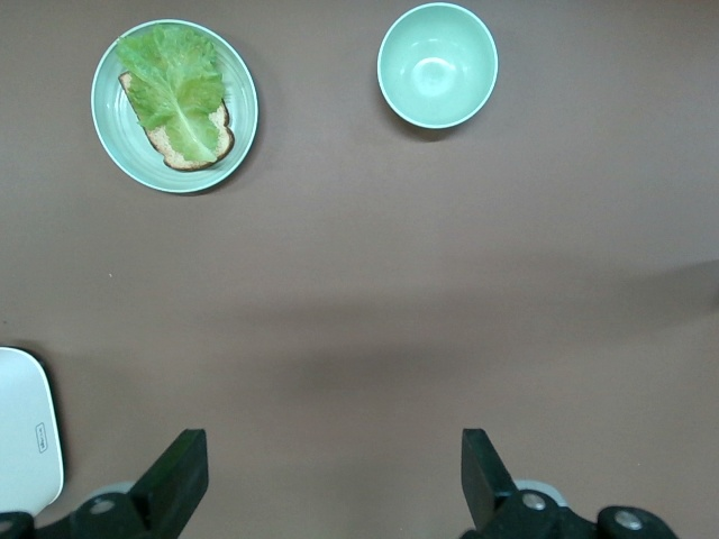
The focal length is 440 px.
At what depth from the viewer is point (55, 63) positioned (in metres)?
0.538

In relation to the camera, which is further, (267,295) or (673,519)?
(673,519)

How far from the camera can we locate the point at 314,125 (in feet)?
1.799

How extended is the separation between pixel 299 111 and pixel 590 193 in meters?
0.388

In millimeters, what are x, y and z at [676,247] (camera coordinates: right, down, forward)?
(416, -36, 571)

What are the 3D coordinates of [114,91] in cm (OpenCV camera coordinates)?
(-30.3, -22.3, 52.5)

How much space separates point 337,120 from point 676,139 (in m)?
0.433

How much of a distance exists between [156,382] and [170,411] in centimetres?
4.6

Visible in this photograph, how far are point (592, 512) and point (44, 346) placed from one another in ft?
2.669

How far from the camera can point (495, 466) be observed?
12.2 cm

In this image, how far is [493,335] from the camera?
589mm

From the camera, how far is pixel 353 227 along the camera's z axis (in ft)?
1.862

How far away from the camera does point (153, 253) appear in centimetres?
57.3

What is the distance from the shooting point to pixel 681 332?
0.589 metres

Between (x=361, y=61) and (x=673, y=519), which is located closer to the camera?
(x=361, y=61)

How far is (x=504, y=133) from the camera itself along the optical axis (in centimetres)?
55.0

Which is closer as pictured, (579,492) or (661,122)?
(661,122)

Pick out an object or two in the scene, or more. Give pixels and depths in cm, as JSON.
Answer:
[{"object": "green bowl", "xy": [437, 64], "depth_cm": 52.6}, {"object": "plate", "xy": [242, 146], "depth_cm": 53.9}, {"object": "white toaster", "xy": [23, 438], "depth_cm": 54.2}]
